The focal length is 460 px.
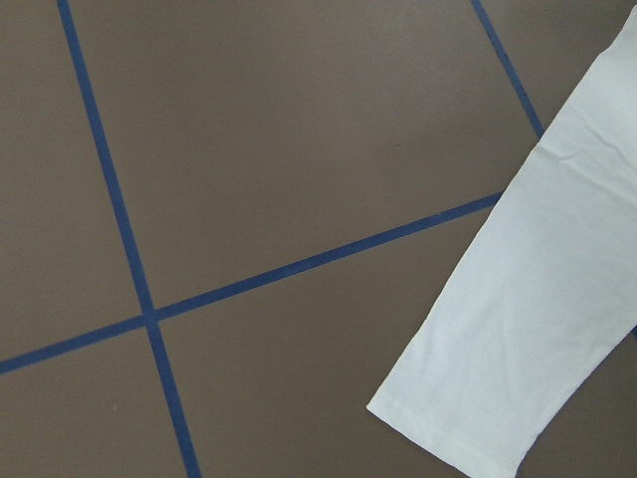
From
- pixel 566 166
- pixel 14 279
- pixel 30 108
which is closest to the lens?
pixel 14 279

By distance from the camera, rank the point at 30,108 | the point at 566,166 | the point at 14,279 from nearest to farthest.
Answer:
the point at 14,279 < the point at 30,108 < the point at 566,166

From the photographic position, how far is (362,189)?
42.5cm

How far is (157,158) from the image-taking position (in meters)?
0.413

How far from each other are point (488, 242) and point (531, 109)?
0.150 m

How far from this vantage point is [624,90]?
1.566 ft

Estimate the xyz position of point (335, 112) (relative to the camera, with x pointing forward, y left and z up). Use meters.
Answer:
(0.440, -0.016, 0.123)

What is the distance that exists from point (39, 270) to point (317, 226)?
9.22 inches

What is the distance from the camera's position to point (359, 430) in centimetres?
37.5

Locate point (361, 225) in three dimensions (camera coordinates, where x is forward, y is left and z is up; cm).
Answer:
(41.6, -3.8, 1.5)

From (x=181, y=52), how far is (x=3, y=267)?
9.72 inches

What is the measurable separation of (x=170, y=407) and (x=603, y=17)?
582mm

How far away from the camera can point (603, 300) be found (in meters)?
0.419

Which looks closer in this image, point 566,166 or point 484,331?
point 484,331

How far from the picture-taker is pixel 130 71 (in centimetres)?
43.1

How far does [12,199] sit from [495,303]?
427 mm

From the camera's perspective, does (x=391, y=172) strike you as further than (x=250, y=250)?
Yes

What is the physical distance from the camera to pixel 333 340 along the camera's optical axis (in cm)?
39.0

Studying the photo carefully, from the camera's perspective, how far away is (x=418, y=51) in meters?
0.465

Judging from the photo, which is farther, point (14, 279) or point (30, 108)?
point (30, 108)

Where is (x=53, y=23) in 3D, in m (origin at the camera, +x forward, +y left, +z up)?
(0.436, 0.252, 0.207)

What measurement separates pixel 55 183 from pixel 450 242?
0.351m

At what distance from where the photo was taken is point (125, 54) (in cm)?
43.5
